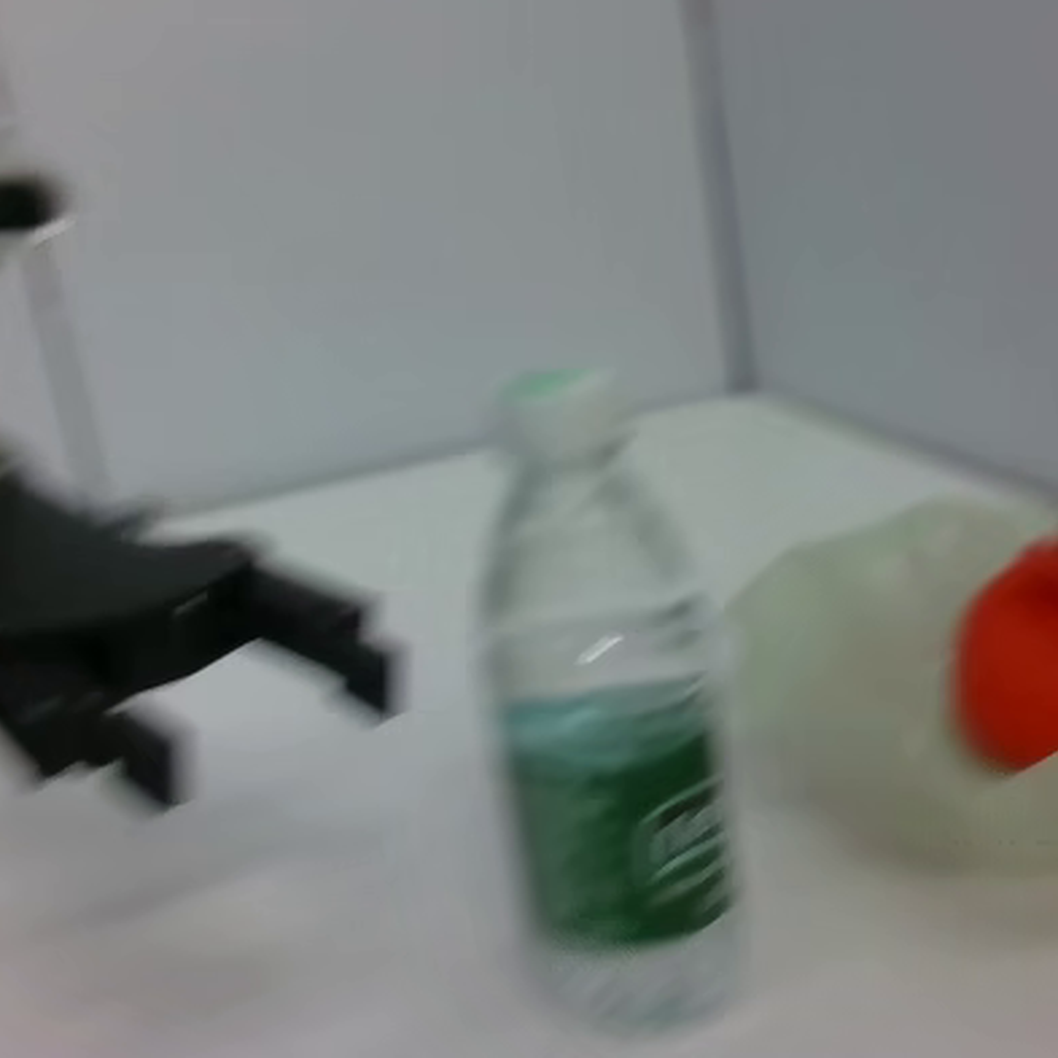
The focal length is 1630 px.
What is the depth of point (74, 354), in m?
0.887
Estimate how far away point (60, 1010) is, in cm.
47.6
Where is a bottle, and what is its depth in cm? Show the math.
Pixel: (607, 712)
Edges: (490, 710), (713, 688)
Size in the image = sqrt((713 - 490)**2 + (710 - 688)**2) = 224 px
Physical size ~ 5.8 cm
Distance from the camera = focal length * physical size / size in the image = 1630 * 5.8 / 224 = 42.2 cm
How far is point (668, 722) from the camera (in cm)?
41.1
